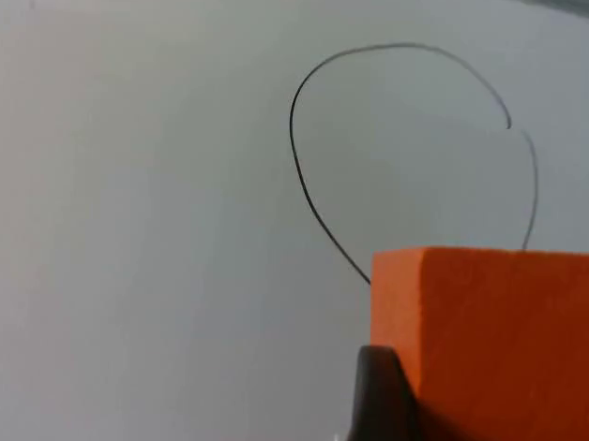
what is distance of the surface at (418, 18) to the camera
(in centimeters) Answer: 29.4 centimetres or so.
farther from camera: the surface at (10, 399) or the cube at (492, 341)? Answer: The surface at (10, 399), it's more distant.
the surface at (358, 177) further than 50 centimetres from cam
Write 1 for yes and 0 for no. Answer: 0
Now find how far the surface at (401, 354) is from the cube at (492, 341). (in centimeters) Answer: Just about 1.8 centimetres.
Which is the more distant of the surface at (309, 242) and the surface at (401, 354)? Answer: The surface at (309, 242), it's more distant.
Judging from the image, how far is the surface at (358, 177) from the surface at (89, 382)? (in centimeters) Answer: My estimate is 16.9 centimetres.
